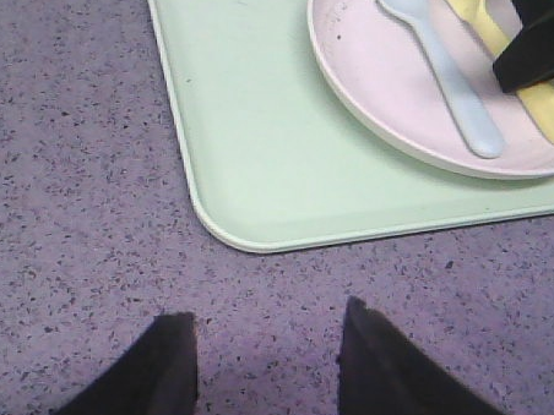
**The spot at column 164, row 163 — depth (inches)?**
approximately 12.2in

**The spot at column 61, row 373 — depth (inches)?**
approximately 9.6in

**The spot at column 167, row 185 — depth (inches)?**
approximately 11.9in

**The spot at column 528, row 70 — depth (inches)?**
approximately 13.8in

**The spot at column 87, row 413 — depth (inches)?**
approximately 3.1in

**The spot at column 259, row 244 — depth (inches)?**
approximately 11.0in

